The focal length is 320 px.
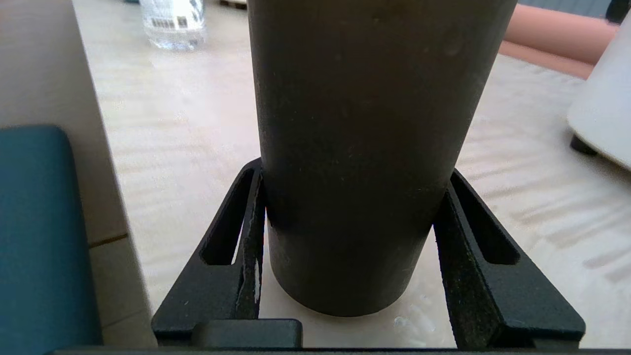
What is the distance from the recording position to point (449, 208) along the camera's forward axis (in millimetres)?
83

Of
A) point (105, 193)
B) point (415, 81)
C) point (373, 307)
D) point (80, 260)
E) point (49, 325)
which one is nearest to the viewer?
point (415, 81)

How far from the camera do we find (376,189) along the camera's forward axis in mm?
69

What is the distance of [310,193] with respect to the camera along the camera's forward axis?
0.074 meters

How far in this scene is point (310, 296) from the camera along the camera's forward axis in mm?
101

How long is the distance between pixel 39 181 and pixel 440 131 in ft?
2.312

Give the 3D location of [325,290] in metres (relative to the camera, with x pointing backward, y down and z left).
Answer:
(-0.095, 0.032, -0.003)

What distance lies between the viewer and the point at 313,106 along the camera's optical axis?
61mm

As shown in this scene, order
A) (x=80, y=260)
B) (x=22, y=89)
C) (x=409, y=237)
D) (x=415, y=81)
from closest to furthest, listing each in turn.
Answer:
1. (x=415, y=81)
2. (x=409, y=237)
3. (x=80, y=260)
4. (x=22, y=89)

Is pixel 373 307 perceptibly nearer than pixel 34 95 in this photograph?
Yes

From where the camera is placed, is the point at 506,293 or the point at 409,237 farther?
the point at 409,237

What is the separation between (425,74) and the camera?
0.054m

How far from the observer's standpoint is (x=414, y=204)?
76mm

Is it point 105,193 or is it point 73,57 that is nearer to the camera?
point 73,57

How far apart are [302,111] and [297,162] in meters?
0.013

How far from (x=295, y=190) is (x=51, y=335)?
0.429 m

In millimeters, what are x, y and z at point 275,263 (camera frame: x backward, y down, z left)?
(-107, 27, 13)

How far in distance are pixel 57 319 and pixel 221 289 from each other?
43.3 centimetres

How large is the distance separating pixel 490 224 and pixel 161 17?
419 millimetres

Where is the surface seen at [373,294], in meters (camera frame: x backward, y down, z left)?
(-0.097, 0.034, -0.017)

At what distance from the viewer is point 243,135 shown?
0.803 ft

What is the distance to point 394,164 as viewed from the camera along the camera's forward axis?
0.065 metres
